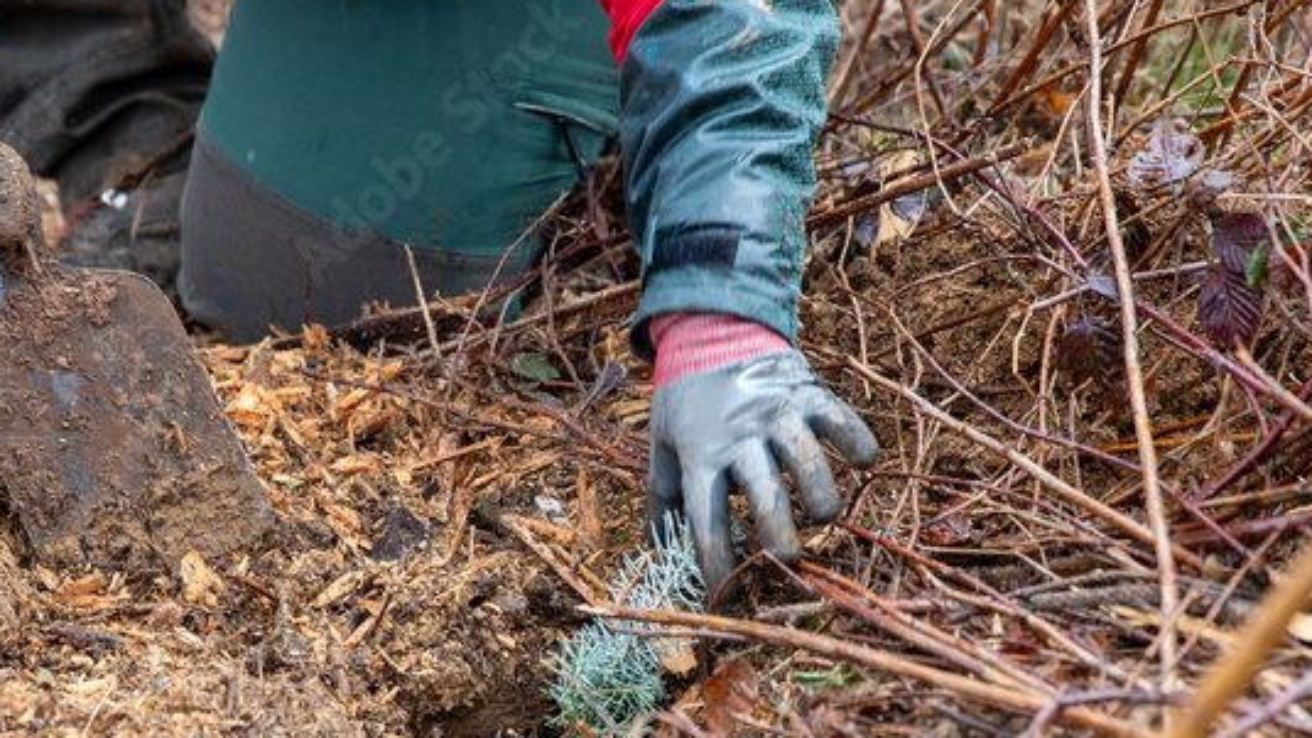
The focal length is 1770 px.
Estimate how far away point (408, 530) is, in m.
1.178
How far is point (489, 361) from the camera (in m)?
1.318
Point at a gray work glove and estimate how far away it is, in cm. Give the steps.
Pixel: (749, 454)
Endpoints: (651, 523), (835, 395)
Apparent span = √((835 - 651)² + (523 - 395)²) = 224 px
True span ≈ 13.0 cm
Depth = focal length · true span / apparent span = 1770 · 13.0 / 224 = 102.7 cm
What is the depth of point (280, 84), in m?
1.481
